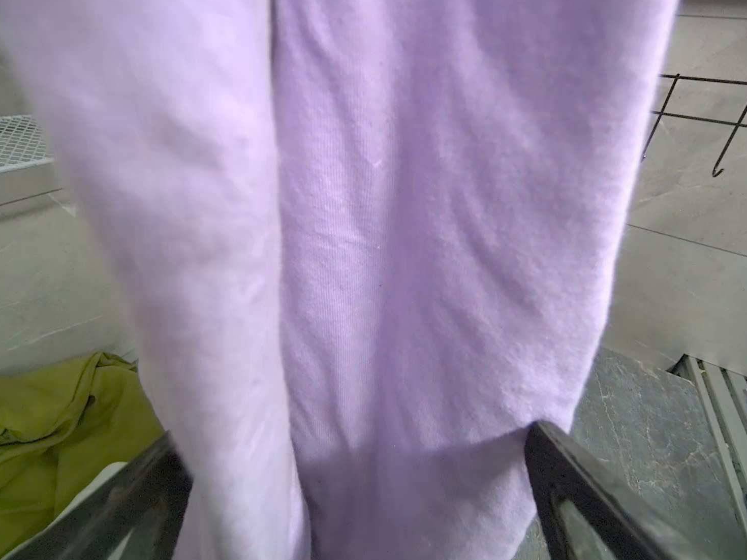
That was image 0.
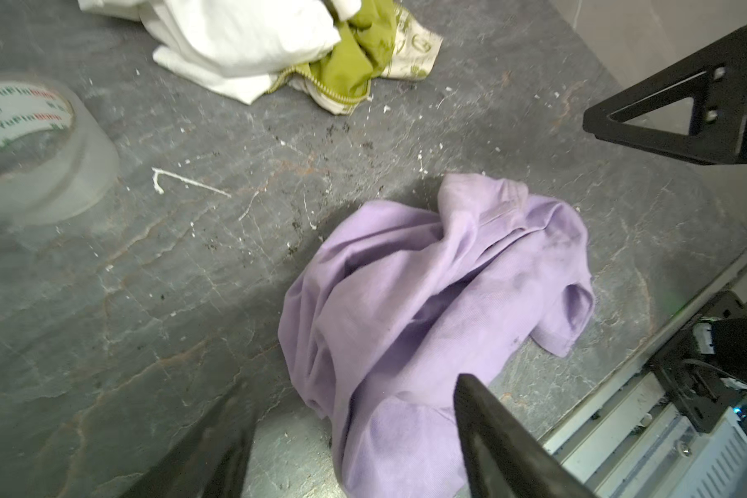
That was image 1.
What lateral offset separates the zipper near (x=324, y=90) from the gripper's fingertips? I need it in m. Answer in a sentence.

For the fingers to line up with the zipper near (x=324, y=90), the hand should shift 0.029m to the left.

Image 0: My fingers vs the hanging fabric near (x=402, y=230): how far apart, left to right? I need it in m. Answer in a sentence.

Taken left-right from the claw, the hanging fabric near (x=402, y=230) is located 0.011m to the right.

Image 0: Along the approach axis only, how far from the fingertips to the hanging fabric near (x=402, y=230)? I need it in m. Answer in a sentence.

Only counting the approach direction, the hanging fabric near (x=402, y=230) is forward of the fingertip plane by 0.014m.

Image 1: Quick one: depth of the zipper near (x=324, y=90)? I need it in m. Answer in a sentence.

The distance between the lens and the zipper near (x=324, y=90) is 0.296m.

